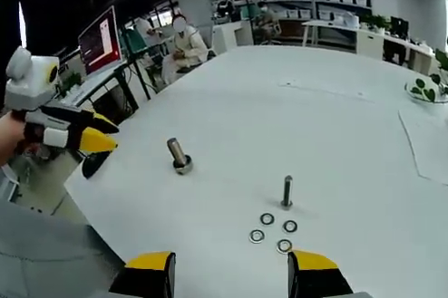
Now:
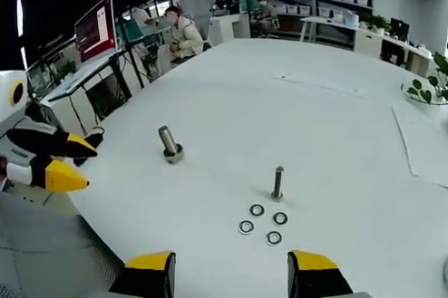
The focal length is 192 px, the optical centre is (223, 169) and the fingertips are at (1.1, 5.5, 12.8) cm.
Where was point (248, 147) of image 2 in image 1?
[257, 156]
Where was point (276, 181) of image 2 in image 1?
[285, 190]
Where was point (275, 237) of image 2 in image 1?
[285, 245]
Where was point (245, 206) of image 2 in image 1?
[255, 216]
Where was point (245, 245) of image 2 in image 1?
[255, 254]
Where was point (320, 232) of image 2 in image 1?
[329, 238]
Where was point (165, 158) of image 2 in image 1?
[174, 170]
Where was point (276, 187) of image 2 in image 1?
[285, 195]
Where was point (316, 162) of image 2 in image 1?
[324, 169]
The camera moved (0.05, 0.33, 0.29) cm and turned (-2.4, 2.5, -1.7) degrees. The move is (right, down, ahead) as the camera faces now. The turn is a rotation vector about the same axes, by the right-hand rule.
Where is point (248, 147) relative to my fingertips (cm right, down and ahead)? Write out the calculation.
In image 1: (257, 156)
Lens distortion: small
Without the rotation = (257, 156) rotated by (2.4, -2.5, 1.7) degrees = (249, 149)
Disparity in y = 149 - 147 = 2 px, too small to triangulate
Depth ≈ 33.3 cm
Right of the camera ≈ 4.5 cm
Down from the camera ≈ -3.9 cm
Offset = (right, down, depth) - fingertips = (4.5, -3.9, 33.3) - (1.1, 5.5, 12.8) = (3.4, -9.4, 20.5) cm
If I closed now, would that point be between the fingertips? no
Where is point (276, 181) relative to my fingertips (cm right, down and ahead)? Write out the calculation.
In image 1: (285, 190)
Lens distortion: small
Without the rotation = (285, 190) rotated by (2.4, -2.5, 1.7) degrees = (275, 183)
Disparity in y = 183 - 181 = 2 px, too small to triangulate
Depth ≈ 22.8 cm
Right of the camera = (x - centre x) * depth / focal length = (276 - 223) * 22.8 / 192 = 6.3 cm
Down from the camera = (y - centre y) * depth / focal length = (181 - 169) * 22.8 / 192 = 1.4 cm
Offset = (right, down, depth) - fingertips = (6.3, 1.4, 22.8) - (1.1, 5.5, 12.8) = (5.2, -4.1, 10.0) cm
If I closed now, would that point be between the fingertips? no
